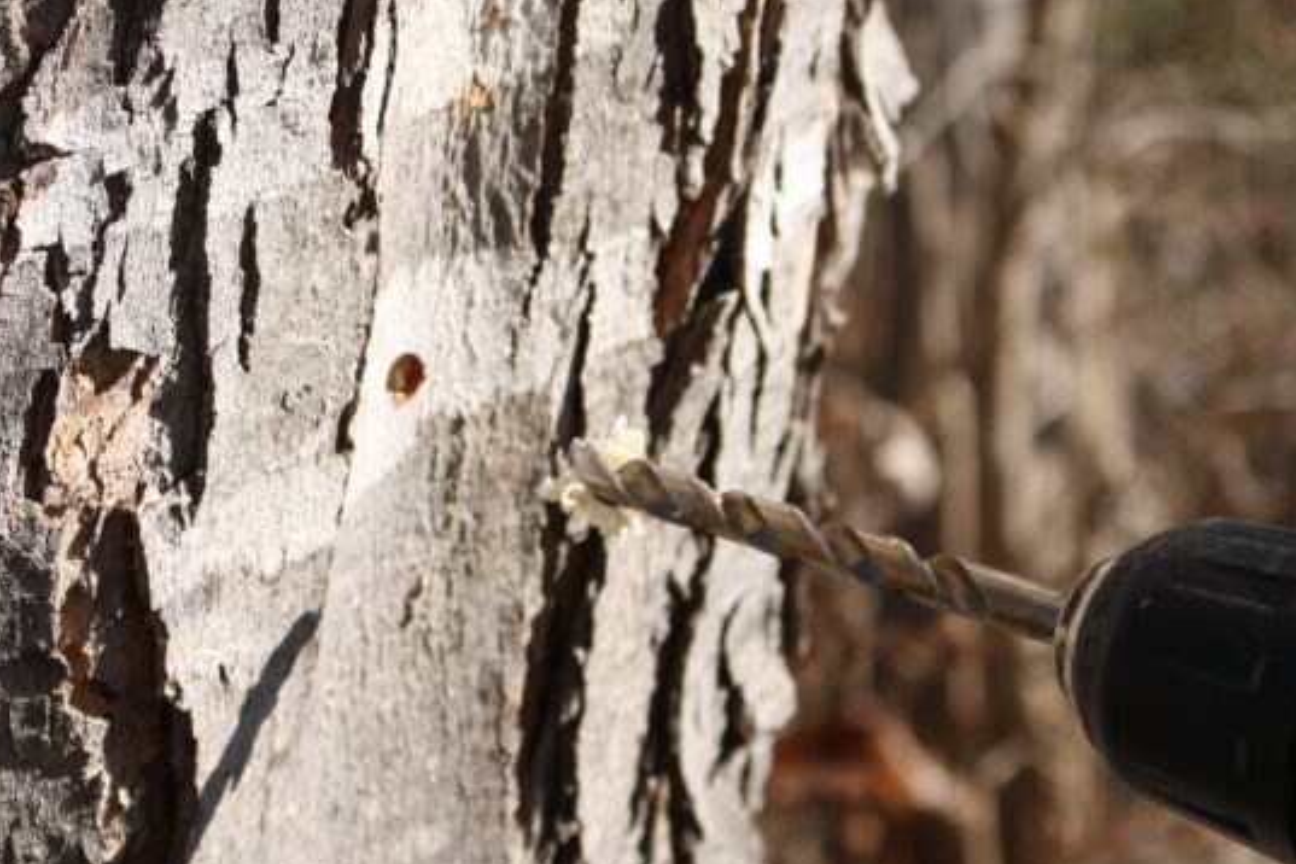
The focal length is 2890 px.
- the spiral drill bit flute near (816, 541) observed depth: 0.45 m
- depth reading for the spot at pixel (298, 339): 0.42 m
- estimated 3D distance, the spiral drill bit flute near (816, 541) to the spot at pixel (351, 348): 0.08 m
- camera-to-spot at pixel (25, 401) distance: 0.41 m
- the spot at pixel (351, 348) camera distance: 0.43 m
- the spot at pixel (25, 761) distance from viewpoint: 0.42 m
